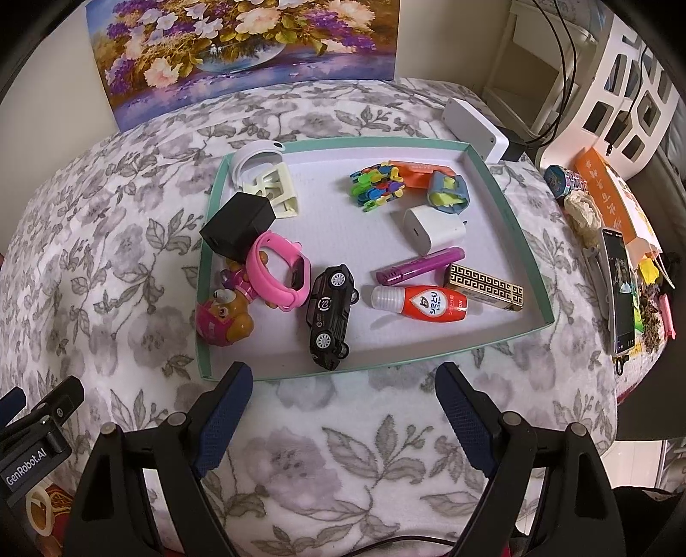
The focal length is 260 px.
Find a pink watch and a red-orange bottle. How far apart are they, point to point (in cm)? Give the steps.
Pink watch: pixel (275, 292), depth ≈ 17.1 cm
Red-orange bottle: pixel (437, 304), depth ≈ 19.0 cm
Offset across the image ≈ 11.7 cm
Depth offset = 19.0 - 17.1 = 1.9 cm
Total distance = √(offset across the image² + depth offset²) = √(11.7² + 1.9²) = 11.9 cm
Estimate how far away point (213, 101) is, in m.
0.347
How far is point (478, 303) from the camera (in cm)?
21.3
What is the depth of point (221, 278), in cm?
18.8
